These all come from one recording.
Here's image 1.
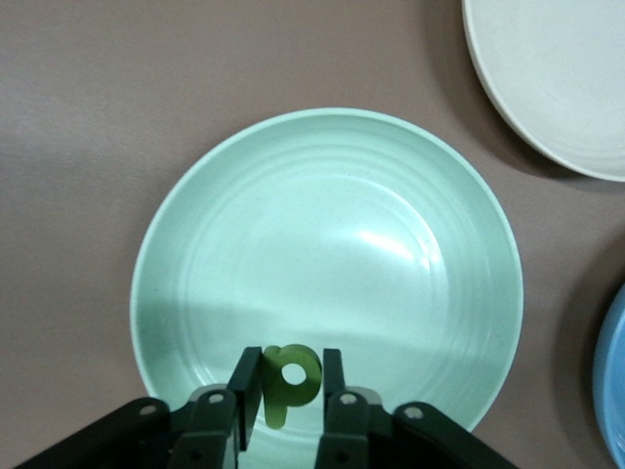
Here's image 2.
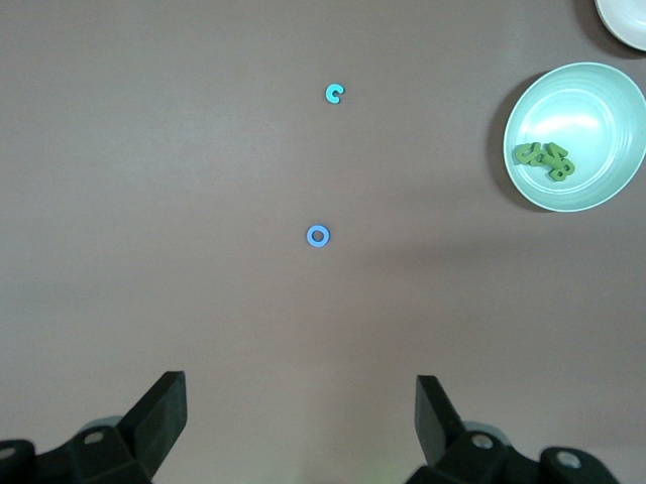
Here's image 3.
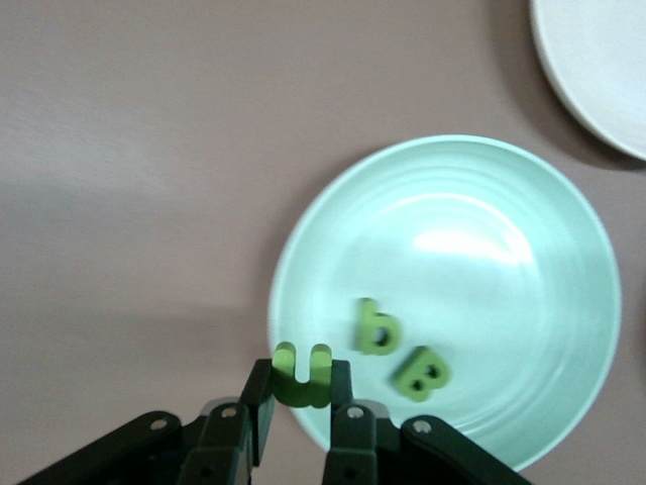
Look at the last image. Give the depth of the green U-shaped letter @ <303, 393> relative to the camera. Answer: 14.3 cm
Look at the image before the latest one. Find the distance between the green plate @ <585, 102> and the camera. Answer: 53.7 cm
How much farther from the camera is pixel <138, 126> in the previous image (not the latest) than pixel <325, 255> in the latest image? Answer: 33.3 cm
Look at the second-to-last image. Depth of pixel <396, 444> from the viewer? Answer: 66.3 cm
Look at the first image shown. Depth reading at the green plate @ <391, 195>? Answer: 20.6 cm
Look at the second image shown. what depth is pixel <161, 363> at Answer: 63.5 cm
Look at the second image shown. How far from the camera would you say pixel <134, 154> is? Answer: 56.4 cm
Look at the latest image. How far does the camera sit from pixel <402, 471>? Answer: 10.7 cm
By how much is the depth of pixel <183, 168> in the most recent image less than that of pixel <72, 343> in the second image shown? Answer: 40.8 cm
